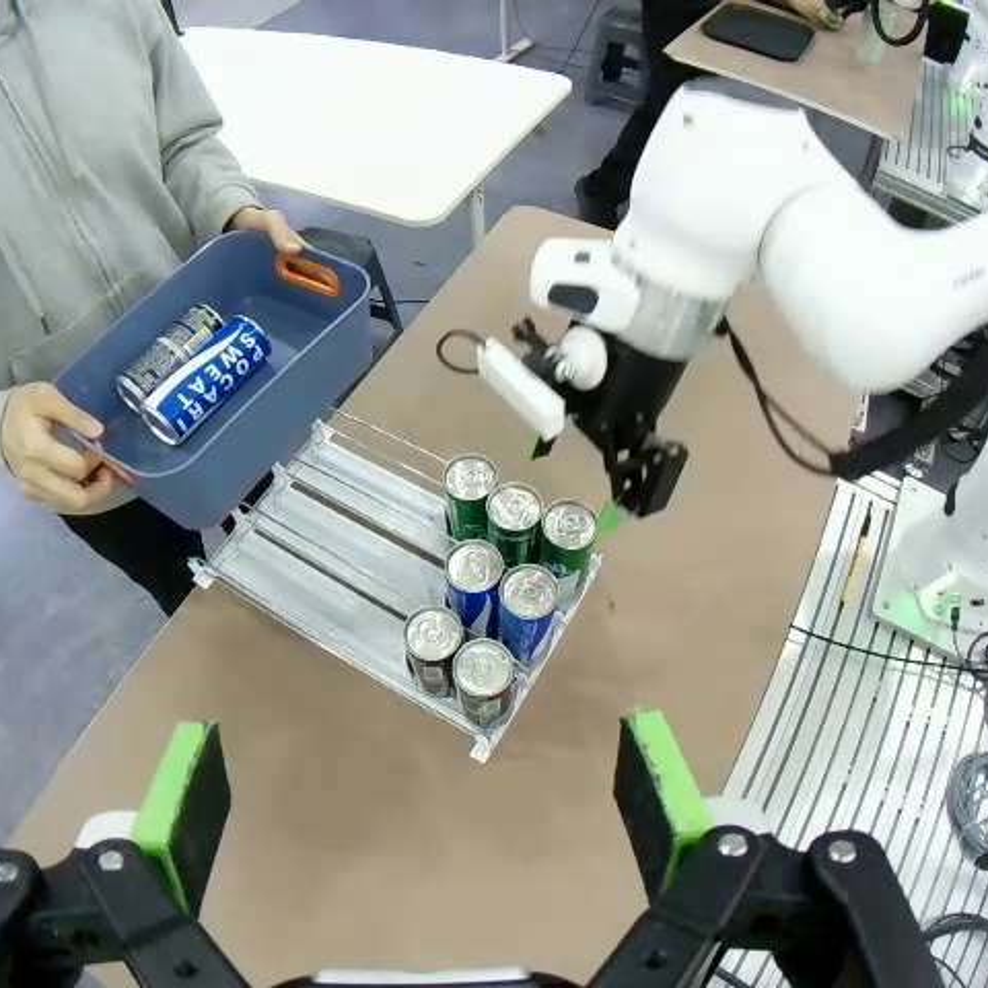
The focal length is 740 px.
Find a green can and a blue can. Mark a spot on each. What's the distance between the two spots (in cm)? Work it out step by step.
Green can: pixel (513, 505), depth ≈ 66.9 cm
Blue can: pixel (239, 348), depth ≈ 67.8 cm
Gap in the image plane ≈ 29.5 cm
Depth gap = 67.8 - 66.9 = 0.9 cm
Total distance = √(gap in the image plane² + depth gap²) = √(29.5² + 0.9²) = 29.5 cm
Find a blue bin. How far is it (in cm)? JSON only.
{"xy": [307, 299], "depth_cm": 73.5}
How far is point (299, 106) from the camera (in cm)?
137.7
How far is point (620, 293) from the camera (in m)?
0.437
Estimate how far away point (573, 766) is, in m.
0.675
